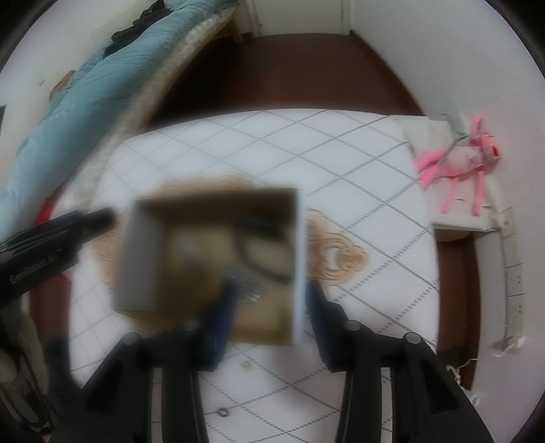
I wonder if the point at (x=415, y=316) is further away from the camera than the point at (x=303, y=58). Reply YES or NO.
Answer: NO
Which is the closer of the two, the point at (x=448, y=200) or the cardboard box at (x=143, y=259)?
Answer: The cardboard box at (x=143, y=259)
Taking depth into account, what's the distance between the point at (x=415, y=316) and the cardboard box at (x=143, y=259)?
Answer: 304 mm
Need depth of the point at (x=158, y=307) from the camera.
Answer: 214 mm
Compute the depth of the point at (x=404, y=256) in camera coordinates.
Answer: 196 mm
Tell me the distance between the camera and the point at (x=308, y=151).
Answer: 256 mm
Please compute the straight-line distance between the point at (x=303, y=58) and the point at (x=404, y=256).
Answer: 1513 mm
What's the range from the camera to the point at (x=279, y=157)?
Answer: 259 mm
